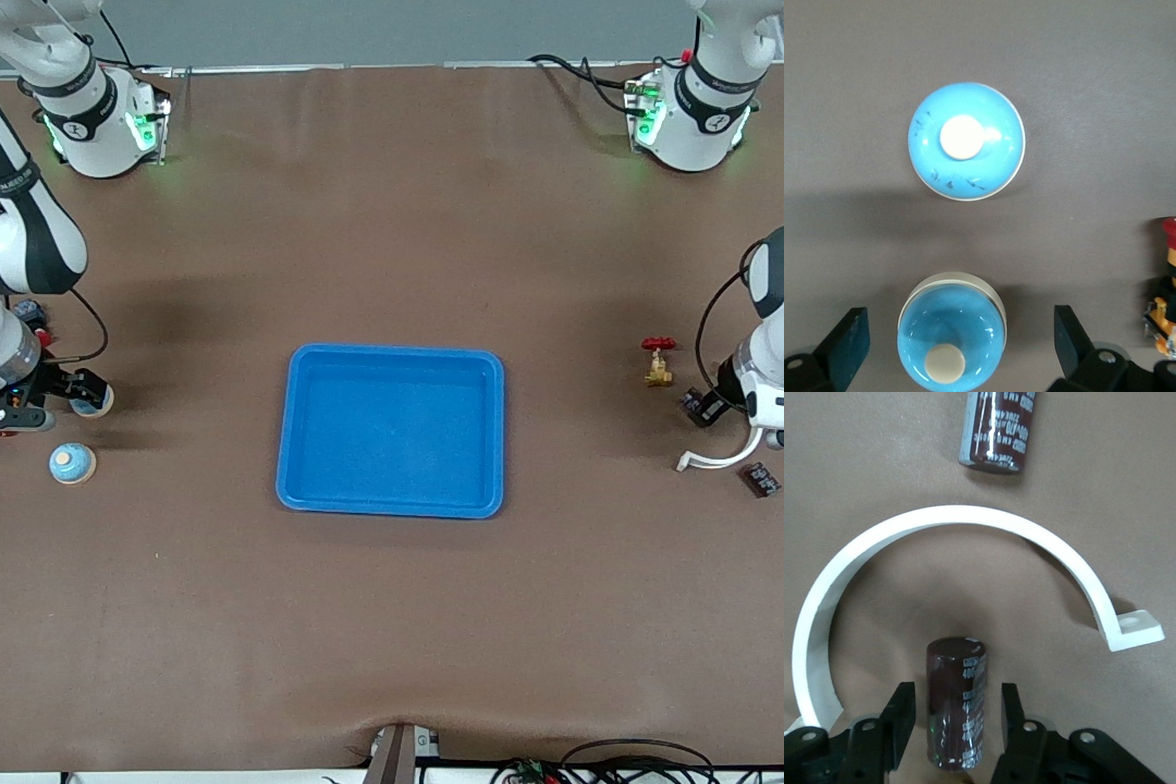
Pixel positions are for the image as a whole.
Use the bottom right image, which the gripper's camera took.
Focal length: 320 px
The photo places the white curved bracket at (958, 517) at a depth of 13.7 centimeters.
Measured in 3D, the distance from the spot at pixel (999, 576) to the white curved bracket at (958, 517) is 4.2 centimeters.
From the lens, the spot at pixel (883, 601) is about 16.8 centimeters away.
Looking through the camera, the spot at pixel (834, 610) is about 16.9 centimeters away.
